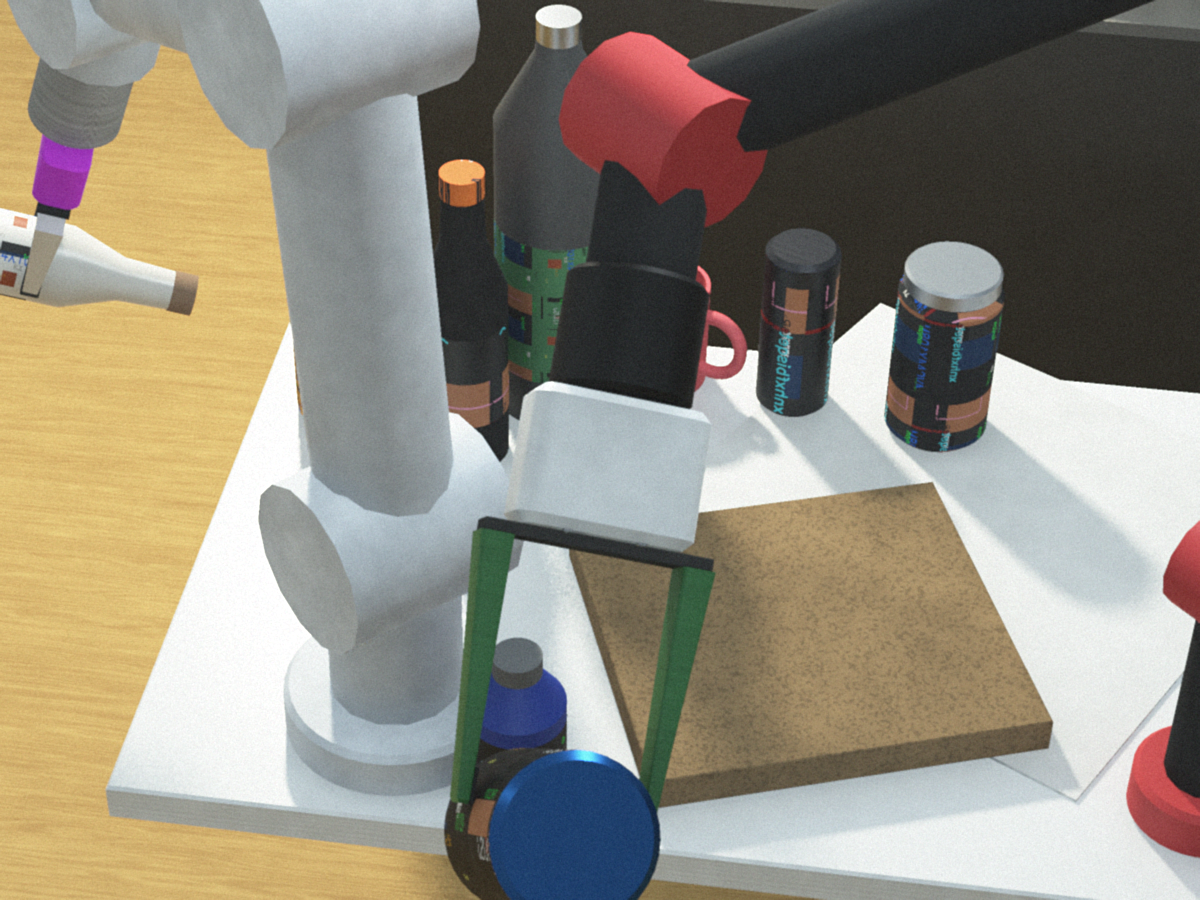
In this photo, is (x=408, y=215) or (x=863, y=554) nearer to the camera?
(x=408, y=215)

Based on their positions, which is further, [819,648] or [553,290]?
[553,290]

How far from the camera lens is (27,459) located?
2.792m

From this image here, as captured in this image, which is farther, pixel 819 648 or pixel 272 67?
pixel 819 648

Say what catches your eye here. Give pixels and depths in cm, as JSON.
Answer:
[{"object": "bottle", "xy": [472, 307], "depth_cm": 170.9}]

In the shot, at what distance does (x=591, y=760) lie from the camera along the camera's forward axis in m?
1.069

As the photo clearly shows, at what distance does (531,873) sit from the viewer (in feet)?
3.470

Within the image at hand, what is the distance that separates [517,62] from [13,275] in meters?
0.499

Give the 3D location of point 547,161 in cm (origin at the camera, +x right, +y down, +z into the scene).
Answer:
(-3.5, -19.2, 169.5)

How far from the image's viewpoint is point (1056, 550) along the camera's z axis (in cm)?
173.9

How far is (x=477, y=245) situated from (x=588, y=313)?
0.582m

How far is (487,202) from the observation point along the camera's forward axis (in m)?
2.191

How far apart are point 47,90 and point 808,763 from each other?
66.2 centimetres

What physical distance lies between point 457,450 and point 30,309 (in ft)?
5.376

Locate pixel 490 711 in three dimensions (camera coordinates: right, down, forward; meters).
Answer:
(-0.064, 0.152, 1.486)

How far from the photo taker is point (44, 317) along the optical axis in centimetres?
299.5

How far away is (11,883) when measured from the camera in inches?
91.40

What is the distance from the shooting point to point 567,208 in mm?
1718
